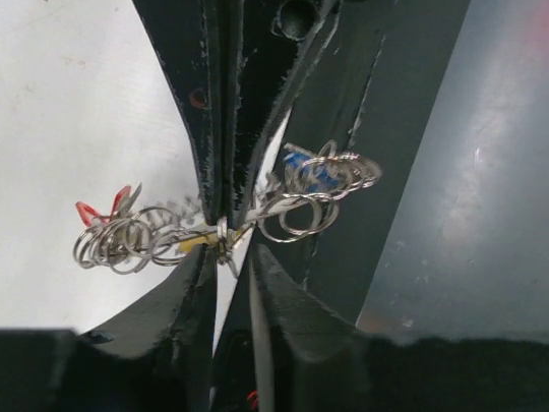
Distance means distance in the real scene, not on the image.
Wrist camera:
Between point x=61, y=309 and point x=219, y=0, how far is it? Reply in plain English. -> As the crow flies, point x=219, y=0 to point x=61, y=309 is 389 mm.
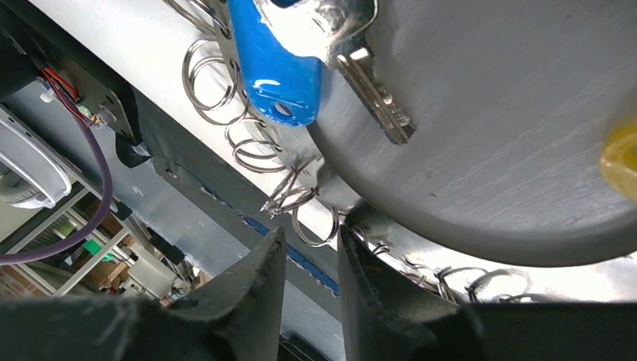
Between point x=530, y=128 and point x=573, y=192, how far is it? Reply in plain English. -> As the crow flies, point x=573, y=192 to point x=530, y=128 is 18 mm.
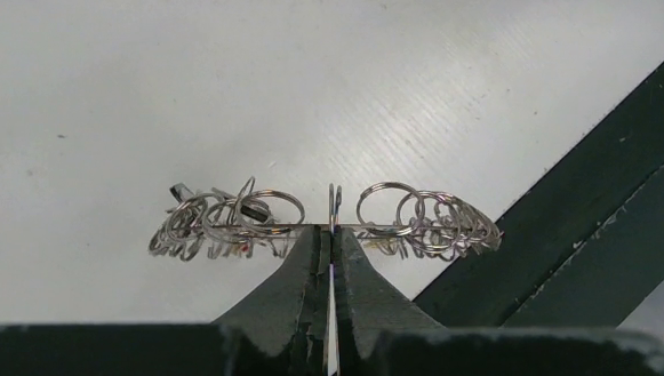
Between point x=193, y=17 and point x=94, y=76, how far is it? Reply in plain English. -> As the crow flies, point x=94, y=76 to point x=193, y=17 is 92 mm.
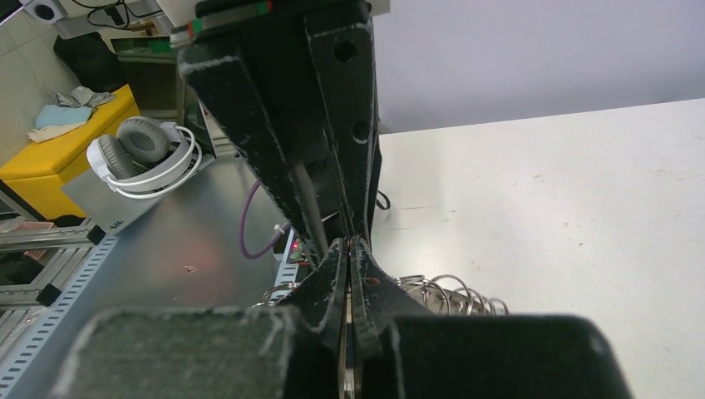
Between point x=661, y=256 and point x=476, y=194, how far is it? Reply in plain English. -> As the crow flies, point x=476, y=194 to point x=661, y=256 is 225 mm.
